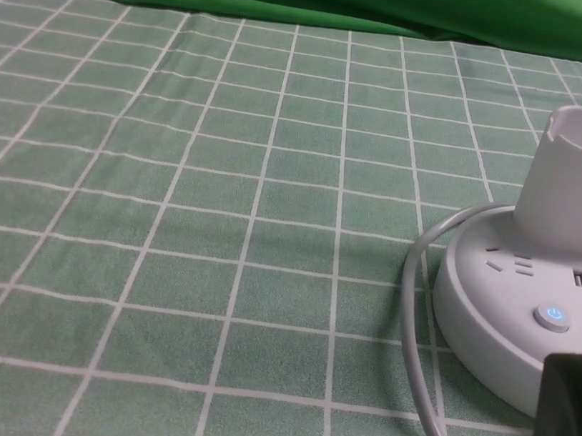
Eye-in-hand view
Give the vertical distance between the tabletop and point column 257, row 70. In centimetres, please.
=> Its height is 0.0 cm.
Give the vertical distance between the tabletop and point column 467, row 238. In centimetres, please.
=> It's 3.0 cm up.
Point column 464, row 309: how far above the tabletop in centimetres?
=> It's 2.6 cm up.
